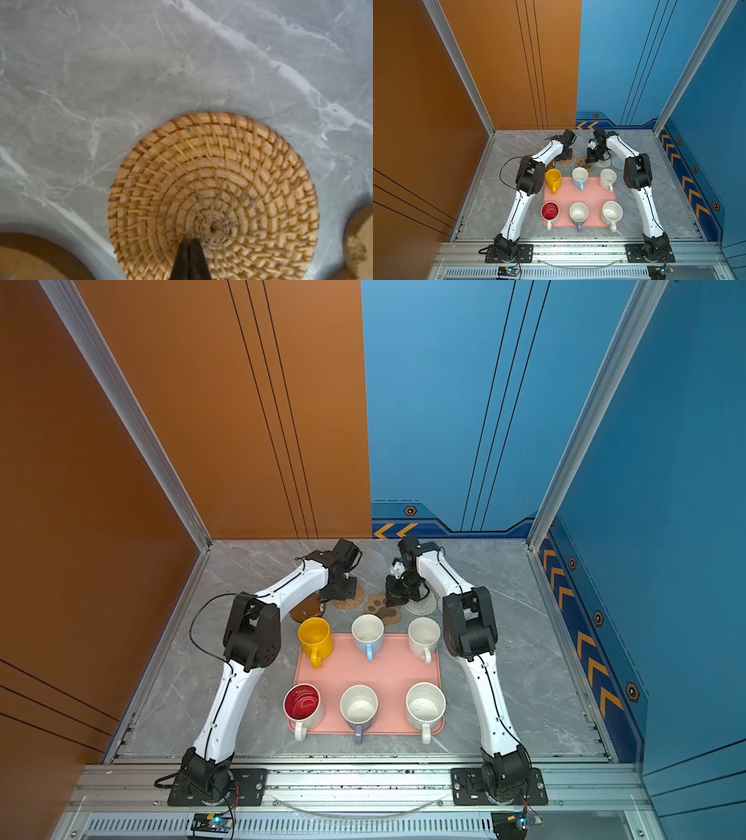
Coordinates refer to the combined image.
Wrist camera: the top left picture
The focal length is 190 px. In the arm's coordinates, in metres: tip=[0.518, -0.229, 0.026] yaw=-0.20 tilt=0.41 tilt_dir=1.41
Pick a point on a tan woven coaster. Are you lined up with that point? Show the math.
Tan woven coaster: at (213, 181)
Where the gripper would land: (189, 242)
Gap right in the picture ≈ 0.012 m
Gap up in the picture ≈ 0.032 m
Picture right, in the arm's axes = (cos(yaw), sin(yaw)) = (cos(-0.20), sin(-0.20)) = (0.980, -0.199)
Picture up, in the arm's axes = (-sin(yaw), cos(yaw)) = (0.199, 0.980)
Move = gap right × picture right + gap up × picture up = 0.012 × (0.980, -0.199) + 0.032 × (0.199, 0.980) = (0.018, 0.029) m
New position = tip + move = (0.518, -0.229) + (0.018, 0.029) = (0.536, -0.200) m
Distance to move = √(0.018² + 0.029²) = 0.034 m
Lined up (within 0.02 m)? 0.034 ≥ 0.02, so no
